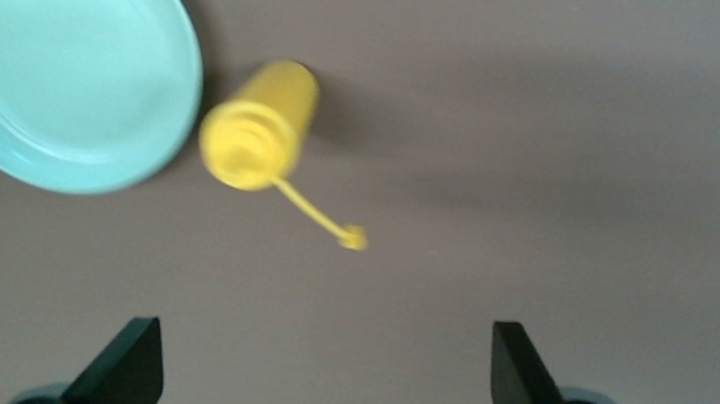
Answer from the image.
Prompt: Teleop check: in the wrist view, should I jog up or down to line up with the yellow squeeze bottle, and how far?
(a) up: 4.1 centimetres
(b) down: 4.1 centimetres
Response: a

Prompt: which direction should the robot hand go, and how much, to face the mint-green plate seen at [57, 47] straight on
(a) right: 21.9 centimetres / up: 9.1 centimetres
(b) left: 21.9 centimetres / down: 9.1 centimetres
(c) left: 21.9 centimetres / up: 9.1 centimetres
(d) right: 21.9 centimetres / down: 9.1 centimetres
Response: c

Prompt: Quick one: is the yellow squeeze bottle leftward of the tool tip?
(a) Yes
(b) No
Response: a

Prompt: how far do I still have to push forward to be even with the yellow squeeze bottle
(a) 12.6 centimetres
(b) 26.0 centimetres
(c) 53.9 centimetres
(d) 111.6 centimetres
Response: a

Prompt: How far forward along the tool axis does the mint-green plate sit relative to the gripper's fingertips?
(a) 54.3 centimetres
(b) 26.5 centimetres
Response: b

